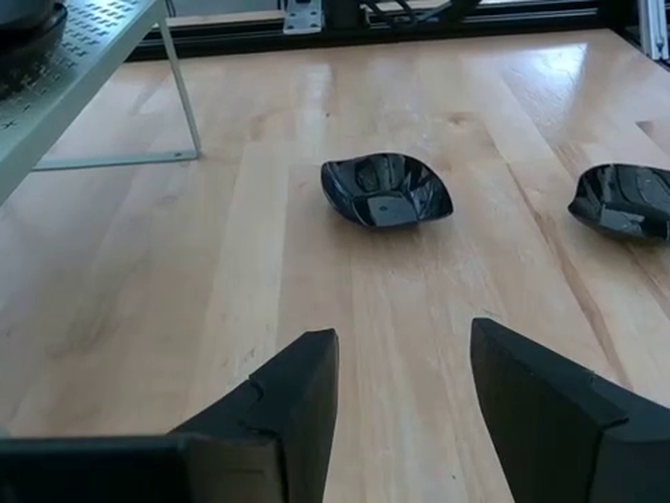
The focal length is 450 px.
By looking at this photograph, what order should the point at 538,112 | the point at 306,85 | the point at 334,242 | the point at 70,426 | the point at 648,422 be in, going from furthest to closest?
the point at 306,85
the point at 538,112
the point at 334,242
the point at 70,426
the point at 648,422

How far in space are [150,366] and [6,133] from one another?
5.49 inches

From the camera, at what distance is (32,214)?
15.11 inches

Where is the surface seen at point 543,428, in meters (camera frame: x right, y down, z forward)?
(0.033, 0.028, 0.070)

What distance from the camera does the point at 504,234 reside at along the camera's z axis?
12.62 inches

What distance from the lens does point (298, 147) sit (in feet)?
1.400

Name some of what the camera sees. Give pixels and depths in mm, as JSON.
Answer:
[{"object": "squarish plate", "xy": [384, 189], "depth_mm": 343}, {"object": "wavy-edged plate", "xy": [645, 200], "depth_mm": 294}]

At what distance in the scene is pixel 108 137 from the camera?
1.541 feet

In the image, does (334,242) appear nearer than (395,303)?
No

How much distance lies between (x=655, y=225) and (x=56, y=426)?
0.374m

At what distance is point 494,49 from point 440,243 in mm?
369

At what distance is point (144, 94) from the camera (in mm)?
535

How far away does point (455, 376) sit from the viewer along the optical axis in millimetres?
243

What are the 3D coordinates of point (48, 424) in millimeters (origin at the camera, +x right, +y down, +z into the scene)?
(-152, 91, 244)

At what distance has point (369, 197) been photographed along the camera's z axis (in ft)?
1.104

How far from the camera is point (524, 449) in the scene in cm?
7.7

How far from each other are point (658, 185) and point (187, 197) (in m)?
0.354
